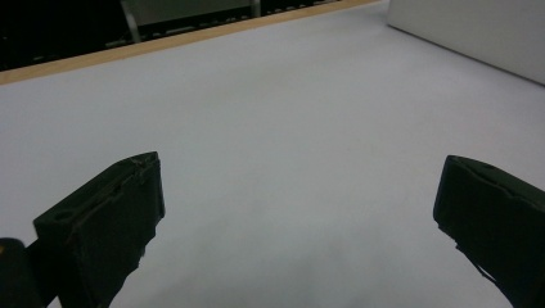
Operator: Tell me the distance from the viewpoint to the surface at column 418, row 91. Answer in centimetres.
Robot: I'd estimate 30.2 cm.
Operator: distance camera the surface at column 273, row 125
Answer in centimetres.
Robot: I'd estimate 25.7 cm.
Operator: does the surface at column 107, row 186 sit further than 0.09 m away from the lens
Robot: No
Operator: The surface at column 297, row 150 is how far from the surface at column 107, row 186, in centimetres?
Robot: I'd say 17.5 cm.
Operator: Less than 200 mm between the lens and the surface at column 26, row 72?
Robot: No
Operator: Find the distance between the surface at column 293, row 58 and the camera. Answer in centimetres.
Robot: Somewhere near 35.9 cm.
